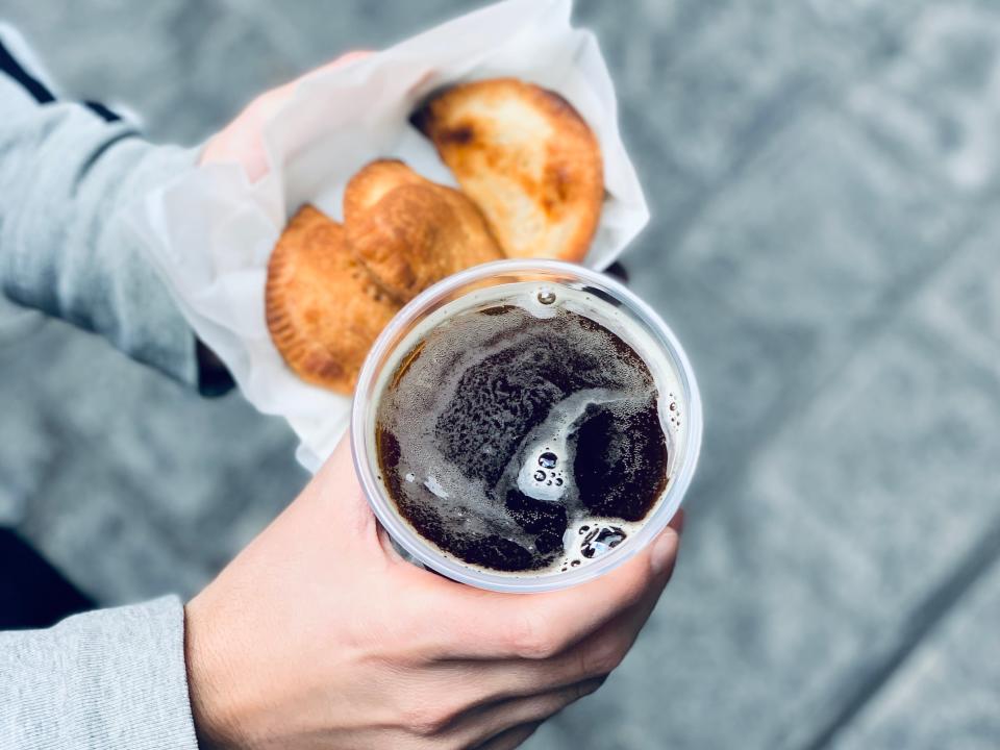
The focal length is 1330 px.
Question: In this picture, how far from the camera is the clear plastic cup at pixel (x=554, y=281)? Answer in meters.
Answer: Depth: 0.382 meters.

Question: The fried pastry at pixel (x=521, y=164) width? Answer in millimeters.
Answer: Probably around 48 millimeters.

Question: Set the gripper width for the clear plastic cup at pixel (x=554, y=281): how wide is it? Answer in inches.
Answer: Maybe 3.8 inches.

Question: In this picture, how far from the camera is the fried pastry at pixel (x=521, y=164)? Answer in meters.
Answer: 0.480 meters, roughly.

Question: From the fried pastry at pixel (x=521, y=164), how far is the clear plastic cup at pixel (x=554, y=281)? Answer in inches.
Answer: It's about 4.3 inches.

